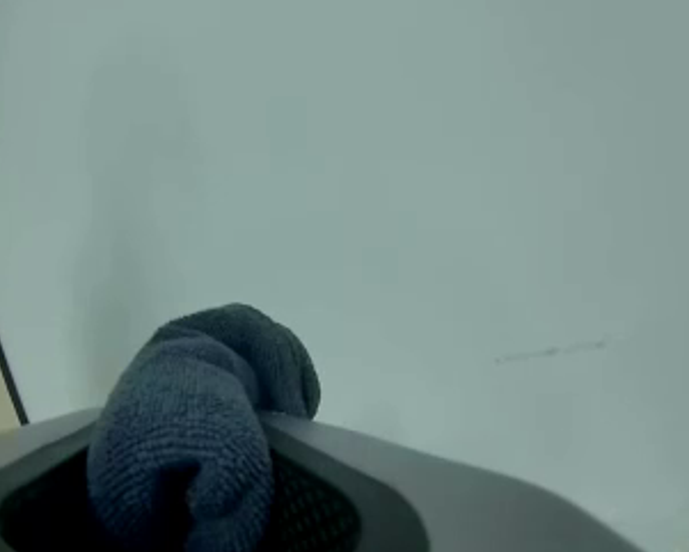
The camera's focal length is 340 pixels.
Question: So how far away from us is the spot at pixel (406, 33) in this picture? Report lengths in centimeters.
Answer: 28.7 cm

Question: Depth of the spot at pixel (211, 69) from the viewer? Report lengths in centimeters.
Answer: 33.6 cm

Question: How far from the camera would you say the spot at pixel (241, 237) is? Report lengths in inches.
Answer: 14.6 in

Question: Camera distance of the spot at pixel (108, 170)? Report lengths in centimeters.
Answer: 40.8 cm

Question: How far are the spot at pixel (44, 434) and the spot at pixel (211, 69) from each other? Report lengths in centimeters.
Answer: 39.9 cm

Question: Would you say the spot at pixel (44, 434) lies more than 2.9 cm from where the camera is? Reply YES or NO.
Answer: YES

